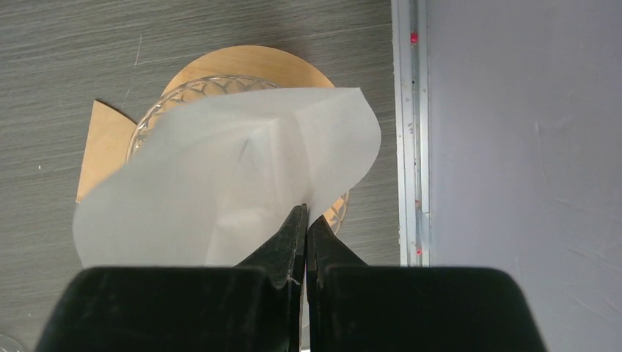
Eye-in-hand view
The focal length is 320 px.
How far back from the lens is pixel (x=202, y=50)?
[A] 173 mm
[B] 294 mm
-> [B]
How much farther into the scene does pixel (x=172, y=13) lie than pixel (x=523, y=46)?
[A] 86 mm
[B] 165 mm
-> [A]
Checking: how far is pixel (x=64, y=41) from my camera right now?
[A] 288 mm
[B] 205 mm
-> [A]
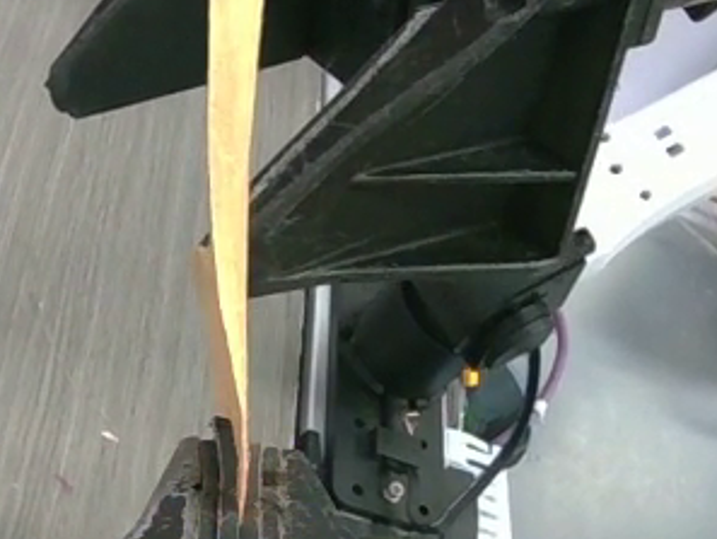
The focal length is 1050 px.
How far back from the lens is pixel (x=100, y=332)?
[A] 1120 mm
[B] 2433 mm
[C] 516 mm
-> [C]
How much farther into the scene does pixel (x=317, y=83) lie than pixel (x=660, y=124)?
[A] 419 mm
[B] 214 mm
-> [B]
Checking: how far is pixel (x=375, y=250) from my camera right now?
[A] 390 mm
[B] 226 mm
-> [B]
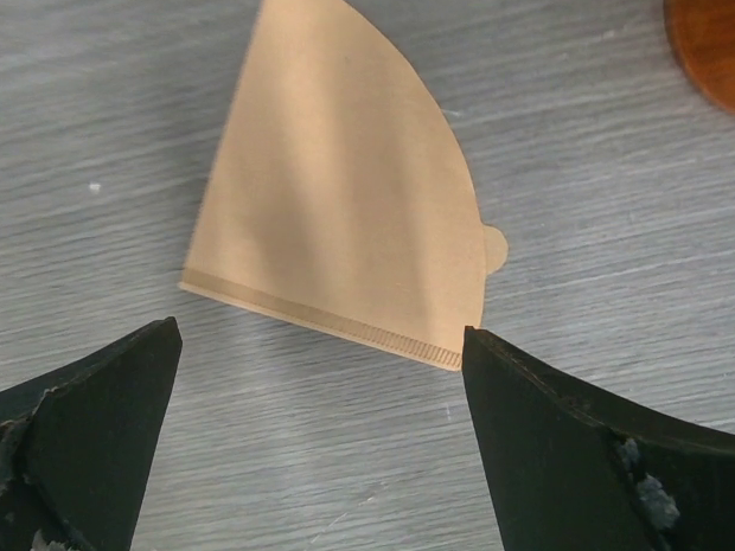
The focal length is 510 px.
How far back from the lens is pixel (x=199, y=66)?
[A] 886 mm
[B] 517 mm
[C] 177 mm
[D] 302 mm
-> [C]
Checking: how far is pixel (x=555, y=33) from my camera right now?
[A] 43 mm
[B] 88 mm
[C] 180 mm
[D] 370 mm
-> [C]
